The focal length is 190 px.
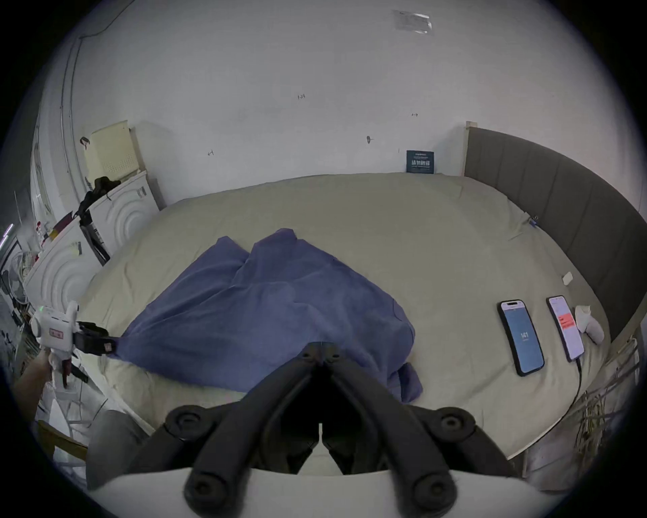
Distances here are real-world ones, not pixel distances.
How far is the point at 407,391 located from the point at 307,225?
46.2cm

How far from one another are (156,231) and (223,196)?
1.390ft

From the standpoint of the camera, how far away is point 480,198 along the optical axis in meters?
0.557

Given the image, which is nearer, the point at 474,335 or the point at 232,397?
the point at 232,397

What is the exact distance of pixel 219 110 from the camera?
803mm

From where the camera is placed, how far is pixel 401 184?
0.766 meters

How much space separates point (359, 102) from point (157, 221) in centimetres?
134.3

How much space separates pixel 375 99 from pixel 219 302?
3.700 ft

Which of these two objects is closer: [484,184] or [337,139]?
[484,184]

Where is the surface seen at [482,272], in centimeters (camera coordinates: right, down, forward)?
(34.0, 2.9, 32.0)

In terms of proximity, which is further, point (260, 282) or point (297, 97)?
point (297, 97)

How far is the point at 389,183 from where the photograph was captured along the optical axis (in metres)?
0.789

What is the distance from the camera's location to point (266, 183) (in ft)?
3.317

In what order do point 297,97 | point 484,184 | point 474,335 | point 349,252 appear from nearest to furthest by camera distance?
1. point 474,335
2. point 349,252
3. point 484,184
4. point 297,97

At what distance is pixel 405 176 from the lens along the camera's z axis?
2.881ft

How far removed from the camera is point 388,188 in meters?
0.727

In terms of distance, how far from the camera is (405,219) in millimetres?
515

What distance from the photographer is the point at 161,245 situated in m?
0.591

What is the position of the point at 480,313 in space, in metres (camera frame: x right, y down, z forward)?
(0.277, 0.096, 0.256)

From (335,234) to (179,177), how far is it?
4.495ft

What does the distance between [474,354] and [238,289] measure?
0.409 m

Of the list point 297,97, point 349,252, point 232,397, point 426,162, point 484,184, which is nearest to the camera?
point 232,397

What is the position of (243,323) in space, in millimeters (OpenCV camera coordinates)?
(-122, 98, 264)
